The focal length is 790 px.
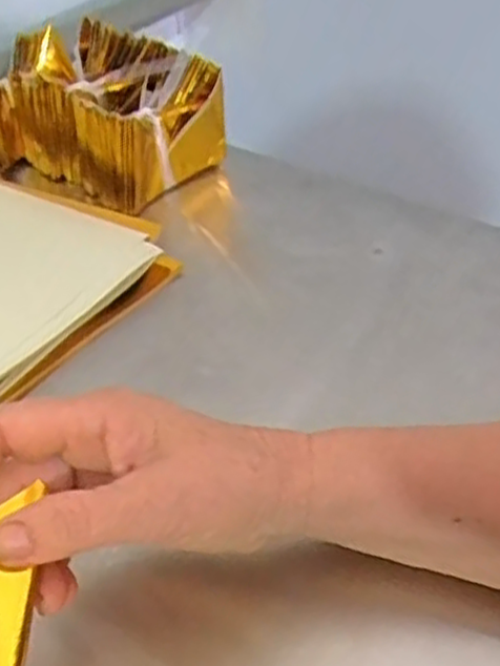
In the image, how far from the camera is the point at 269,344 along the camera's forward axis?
0.462m

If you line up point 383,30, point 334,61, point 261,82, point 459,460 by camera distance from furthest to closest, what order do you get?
point 261,82 > point 334,61 > point 383,30 > point 459,460

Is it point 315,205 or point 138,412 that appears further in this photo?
point 315,205

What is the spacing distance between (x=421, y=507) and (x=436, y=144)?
582mm

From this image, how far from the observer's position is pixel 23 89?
0.572 metres

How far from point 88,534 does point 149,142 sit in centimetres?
35.9

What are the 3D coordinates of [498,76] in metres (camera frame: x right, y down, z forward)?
(0.192, -0.197, 0.633)

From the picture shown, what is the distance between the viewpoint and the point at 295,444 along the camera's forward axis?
1.002 ft

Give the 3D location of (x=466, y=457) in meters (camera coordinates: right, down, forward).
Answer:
(0.087, 0.050, 0.313)

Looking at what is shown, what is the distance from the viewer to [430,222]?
55.8cm

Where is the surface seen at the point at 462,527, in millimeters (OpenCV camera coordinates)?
(84, 77, 305)

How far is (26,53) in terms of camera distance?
25.73 inches

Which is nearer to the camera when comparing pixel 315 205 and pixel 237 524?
pixel 237 524

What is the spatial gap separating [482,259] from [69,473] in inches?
12.59

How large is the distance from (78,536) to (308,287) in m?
0.274

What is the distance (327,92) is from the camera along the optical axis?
87.6cm

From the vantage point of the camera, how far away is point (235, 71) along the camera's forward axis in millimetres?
957

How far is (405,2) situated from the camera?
0.650 meters

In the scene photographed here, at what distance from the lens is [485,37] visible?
59.5 cm

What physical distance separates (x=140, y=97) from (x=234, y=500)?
396mm

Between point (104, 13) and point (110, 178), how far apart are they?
39.9 cm

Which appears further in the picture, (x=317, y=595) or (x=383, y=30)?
(x=383, y=30)

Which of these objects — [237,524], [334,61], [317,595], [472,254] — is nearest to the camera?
[237,524]
